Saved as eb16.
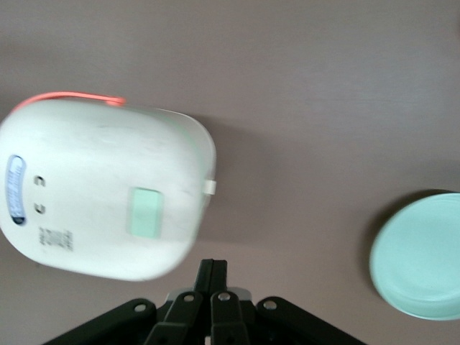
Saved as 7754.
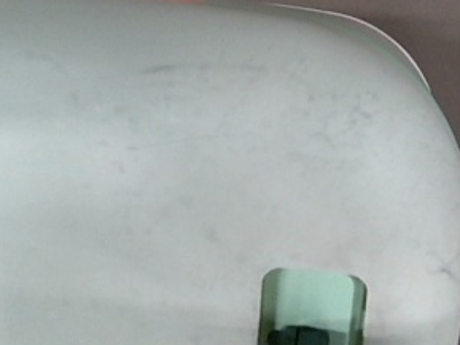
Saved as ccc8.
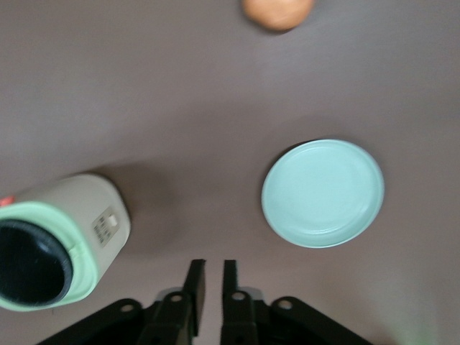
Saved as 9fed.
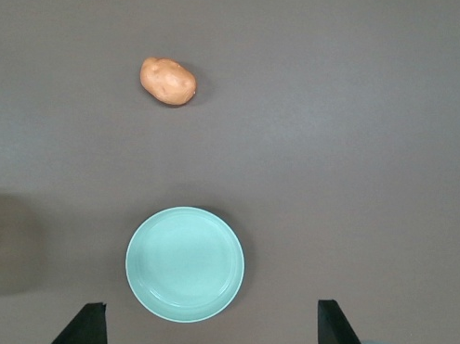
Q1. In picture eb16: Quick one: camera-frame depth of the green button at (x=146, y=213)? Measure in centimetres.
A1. 24.5

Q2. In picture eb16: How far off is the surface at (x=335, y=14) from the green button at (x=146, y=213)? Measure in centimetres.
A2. 33.8

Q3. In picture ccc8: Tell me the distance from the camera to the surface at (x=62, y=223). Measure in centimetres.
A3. 35.8

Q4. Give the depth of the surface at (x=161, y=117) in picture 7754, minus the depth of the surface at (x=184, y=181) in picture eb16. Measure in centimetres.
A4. -9.2

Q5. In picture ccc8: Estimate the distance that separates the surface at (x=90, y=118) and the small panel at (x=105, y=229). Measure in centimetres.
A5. 19.4

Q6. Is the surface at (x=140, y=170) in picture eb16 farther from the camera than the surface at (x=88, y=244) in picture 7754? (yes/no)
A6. yes

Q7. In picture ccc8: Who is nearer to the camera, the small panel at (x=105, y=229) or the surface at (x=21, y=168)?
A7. small panel at (x=105, y=229)

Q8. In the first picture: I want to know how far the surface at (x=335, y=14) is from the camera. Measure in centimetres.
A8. 35.5

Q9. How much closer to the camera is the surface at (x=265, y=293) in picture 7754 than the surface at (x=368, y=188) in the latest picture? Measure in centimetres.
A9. 45.7

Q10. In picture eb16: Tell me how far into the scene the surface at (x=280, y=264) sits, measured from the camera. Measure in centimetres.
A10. 44.0

